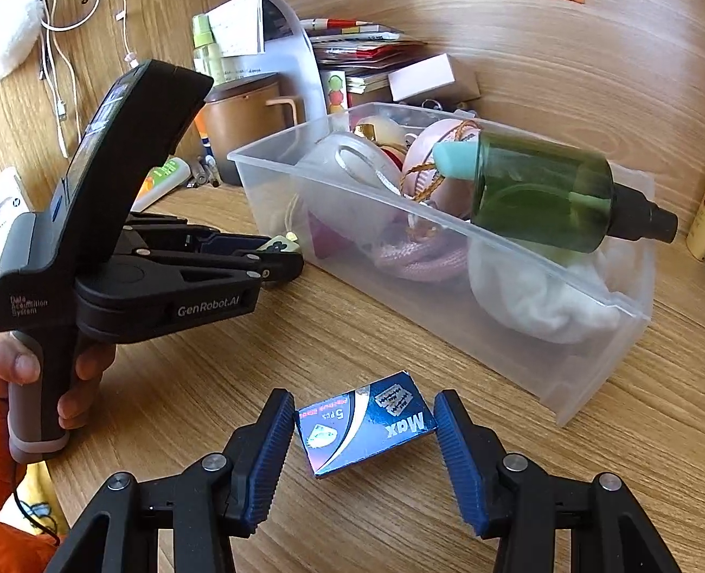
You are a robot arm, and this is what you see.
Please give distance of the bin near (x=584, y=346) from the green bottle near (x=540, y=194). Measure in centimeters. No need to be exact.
approx 6 cm
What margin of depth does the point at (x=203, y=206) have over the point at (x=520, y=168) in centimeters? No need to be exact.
Looks like 23 cm.
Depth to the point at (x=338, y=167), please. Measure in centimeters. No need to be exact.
Roughly 16 cm.
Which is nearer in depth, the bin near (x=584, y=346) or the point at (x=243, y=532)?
The point at (x=243, y=532) sits closer.
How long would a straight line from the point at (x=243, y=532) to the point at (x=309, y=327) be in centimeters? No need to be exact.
Roughly 13 cm.
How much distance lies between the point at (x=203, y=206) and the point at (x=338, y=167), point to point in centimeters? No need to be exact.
approx 23 cm
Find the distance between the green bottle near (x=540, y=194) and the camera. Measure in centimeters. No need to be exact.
It's roughly 10 cm from the lens.
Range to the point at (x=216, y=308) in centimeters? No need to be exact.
Its depth is about 13 cm.
